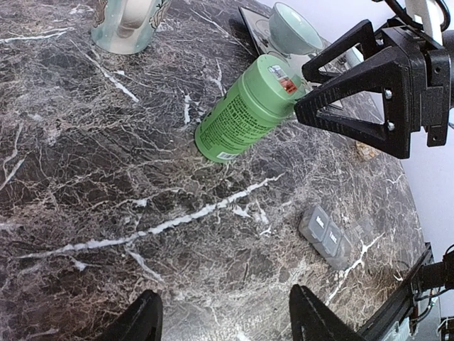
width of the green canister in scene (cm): 4.5
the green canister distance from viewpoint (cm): 16.3
